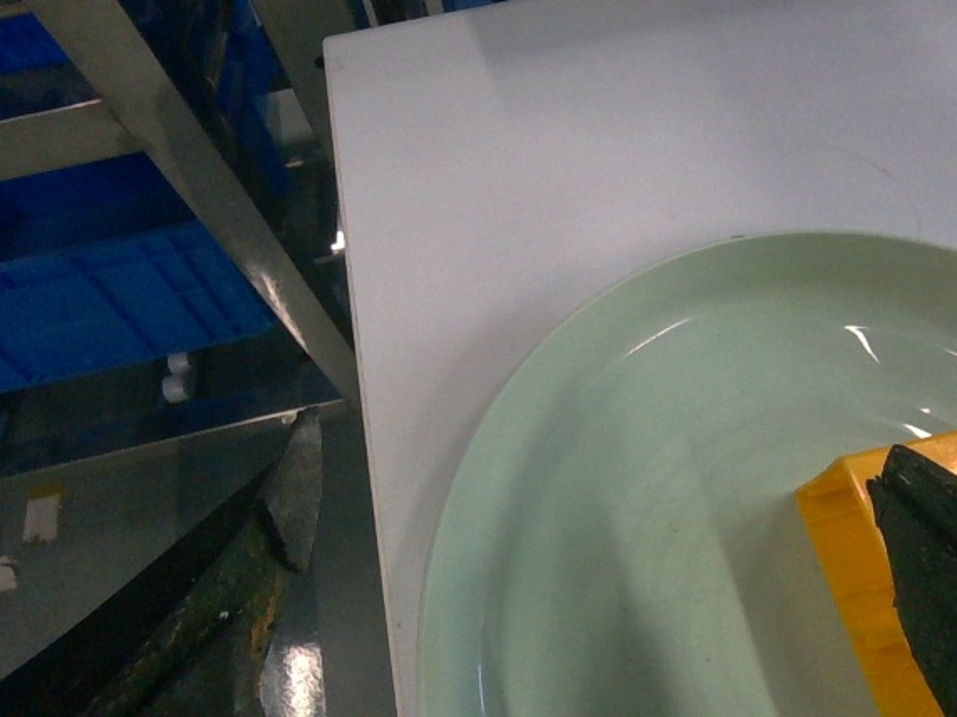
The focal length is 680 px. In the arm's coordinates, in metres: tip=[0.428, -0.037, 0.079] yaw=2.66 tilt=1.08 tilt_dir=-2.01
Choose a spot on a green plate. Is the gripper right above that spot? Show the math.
Green plate: at (651, 468)
Where the gripper would land: (593, 568)
Gap right in the picture ≈ 0.015 m
Gap up in the picture ≈ 0.023 m
Picture right, in the arm's axes = (cos(yaw), sin(yaw)) = (cos(2.66), sin(2.66)) = (-0.886, 0.463)
Picture up, in the arm's axes = (-sin(yaw), cos(yaw)) = (-0.463, -0.886)
Move = gap right · picture right + gap up · picture up = 0.015 · (-0.886, 0.463) + 0.023 · (-0.463, -0.886) = (-0.024, -0.013) m
New position = tip + move = (0.428, -0.037) + (-0.024, -0.013) = (0.404, -0.050) m
Distance to move = √((-0.024)² + (-0.013)²) = 0.027 m
Lined up (within 0.02 m)? 0.027 ≥ 0.02, so no
